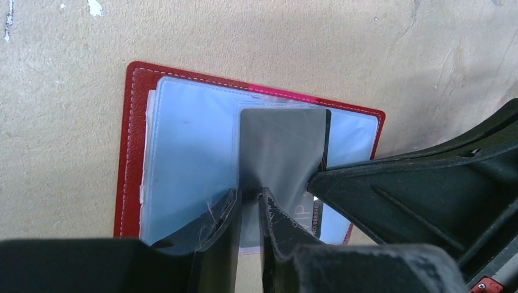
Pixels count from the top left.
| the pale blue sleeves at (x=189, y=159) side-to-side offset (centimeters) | 3 to the left |
